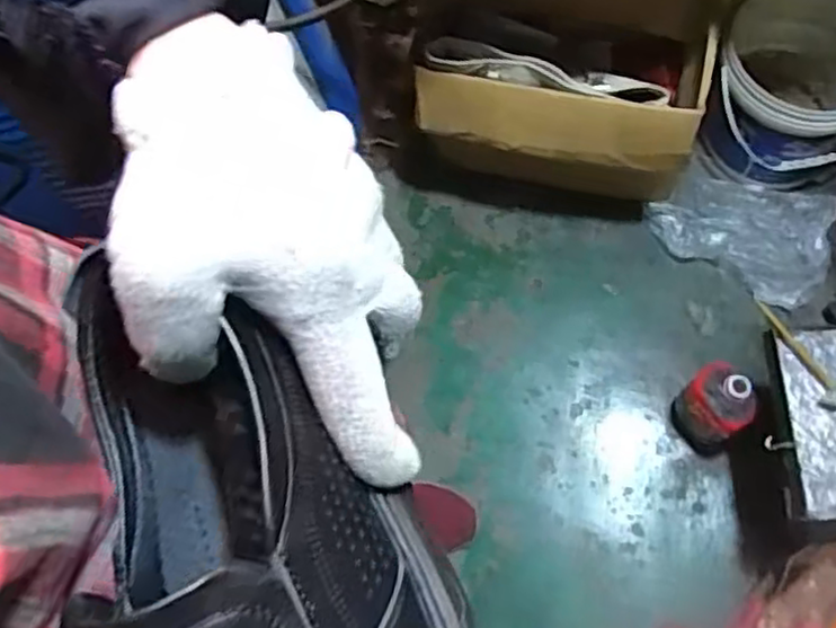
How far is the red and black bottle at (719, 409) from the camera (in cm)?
111.6
